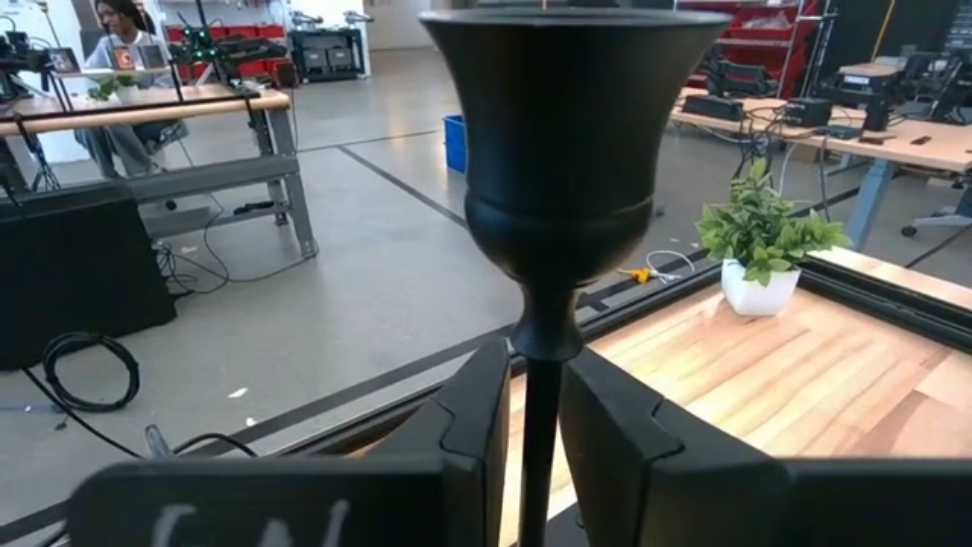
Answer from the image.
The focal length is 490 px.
Input: What is the current distance between the fingertips and the tall black candle holder at (570, 152)? Reply in plain English.
Output: 5.7 cm from the fingertips.
